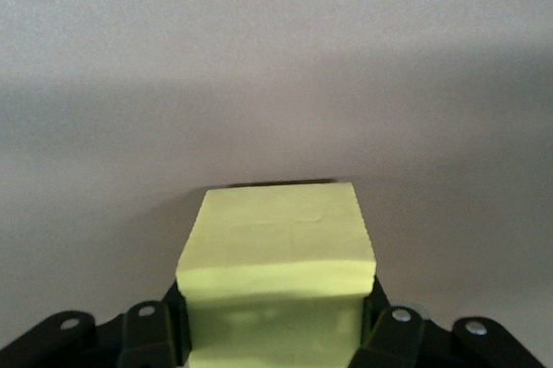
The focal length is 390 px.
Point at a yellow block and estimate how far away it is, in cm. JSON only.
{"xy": [277, 266], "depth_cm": 12.4}
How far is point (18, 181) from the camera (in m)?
0.17
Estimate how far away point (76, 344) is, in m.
0.10
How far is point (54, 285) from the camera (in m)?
0.19
